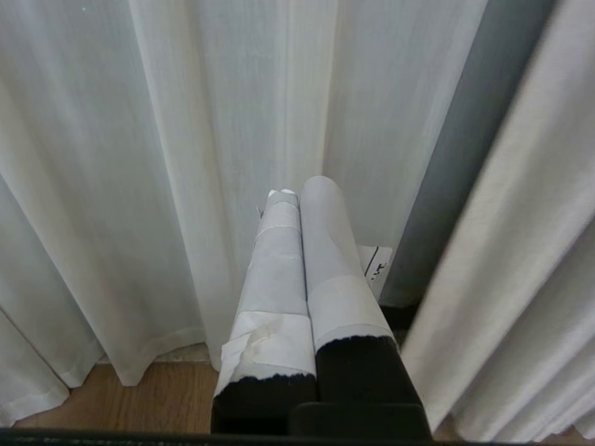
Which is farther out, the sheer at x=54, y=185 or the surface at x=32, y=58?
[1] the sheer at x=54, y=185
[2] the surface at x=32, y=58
1
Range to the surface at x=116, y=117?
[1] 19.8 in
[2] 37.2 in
1
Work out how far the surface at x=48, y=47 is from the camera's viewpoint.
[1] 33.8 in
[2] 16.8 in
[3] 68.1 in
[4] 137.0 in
2
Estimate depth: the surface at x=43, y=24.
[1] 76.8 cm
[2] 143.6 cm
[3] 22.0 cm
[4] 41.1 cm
4
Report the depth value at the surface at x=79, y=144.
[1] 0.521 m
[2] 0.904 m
1
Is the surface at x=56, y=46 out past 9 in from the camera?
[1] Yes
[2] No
1
